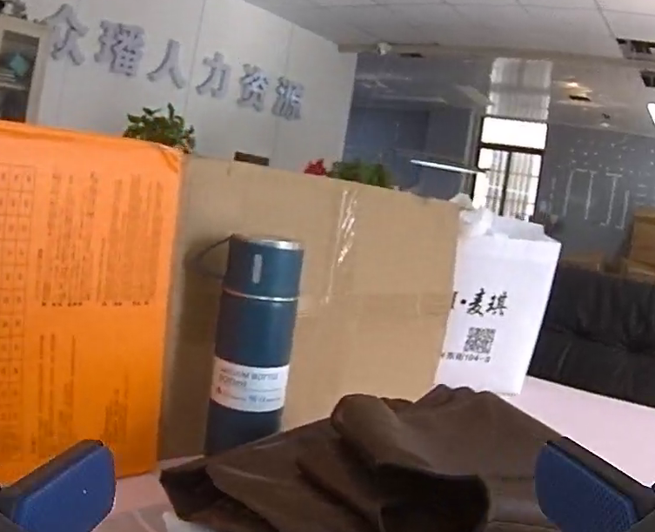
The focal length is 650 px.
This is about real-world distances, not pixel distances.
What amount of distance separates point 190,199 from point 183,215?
0.01 metres

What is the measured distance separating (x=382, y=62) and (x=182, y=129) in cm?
362.3

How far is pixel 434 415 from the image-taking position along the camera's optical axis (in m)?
0.46

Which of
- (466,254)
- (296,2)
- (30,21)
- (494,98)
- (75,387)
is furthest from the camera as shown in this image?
(494,98)

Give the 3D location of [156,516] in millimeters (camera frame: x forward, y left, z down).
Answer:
(468, 134, 194)

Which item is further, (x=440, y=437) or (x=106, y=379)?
(x=106, y=379)

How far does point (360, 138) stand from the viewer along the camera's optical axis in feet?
21.05

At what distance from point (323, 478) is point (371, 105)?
6276 millimetres

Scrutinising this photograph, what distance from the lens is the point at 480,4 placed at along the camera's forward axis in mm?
4461

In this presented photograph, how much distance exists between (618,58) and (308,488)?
5507 mm

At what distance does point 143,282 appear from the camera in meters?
0.52

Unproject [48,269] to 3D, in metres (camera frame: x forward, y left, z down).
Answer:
(0.456, 0.209, 0.002)

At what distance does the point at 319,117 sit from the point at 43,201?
5.99m

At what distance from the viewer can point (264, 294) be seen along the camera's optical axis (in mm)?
528

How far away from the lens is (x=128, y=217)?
501 millimetres

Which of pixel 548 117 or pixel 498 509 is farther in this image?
pixel 548 117

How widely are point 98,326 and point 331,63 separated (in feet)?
20.10

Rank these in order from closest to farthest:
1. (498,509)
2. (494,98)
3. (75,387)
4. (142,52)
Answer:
(498,509) < (75,387) < (142,52) < (494,98)

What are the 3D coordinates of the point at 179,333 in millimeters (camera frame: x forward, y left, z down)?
(560, 130, 58)

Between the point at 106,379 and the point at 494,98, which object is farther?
the point at 494,98

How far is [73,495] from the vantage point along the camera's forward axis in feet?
0.37

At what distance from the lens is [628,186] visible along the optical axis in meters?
5.59

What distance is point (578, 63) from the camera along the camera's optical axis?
5362 millimetres
